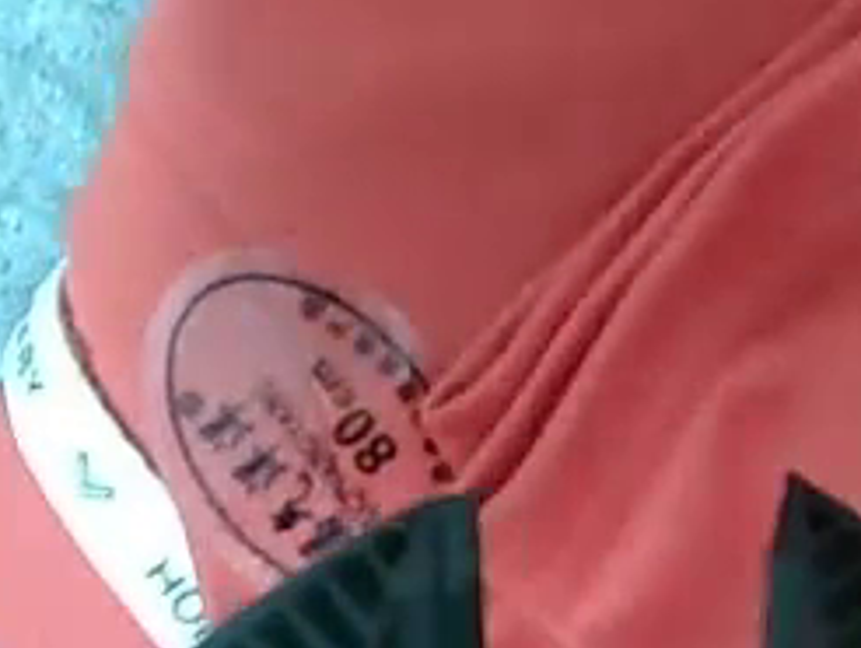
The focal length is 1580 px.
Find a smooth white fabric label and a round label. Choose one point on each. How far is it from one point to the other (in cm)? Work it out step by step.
Smooth white fabric label: at (113, 506), depth ≈ 14.5 cm
Round label: at (292, 390), depth ≈ 14.3 cm
Gap across the image ≈ 2.0 cm
Depth gap = 14.5 − 14.3 = 0.2 cm
Straight-line distance = √(gap across the image² + depth gap²) = √(2.0² + 0.2²) = 2.0 cm
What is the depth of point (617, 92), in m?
0.144
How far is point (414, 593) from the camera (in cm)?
11.7
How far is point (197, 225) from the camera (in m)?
0.142
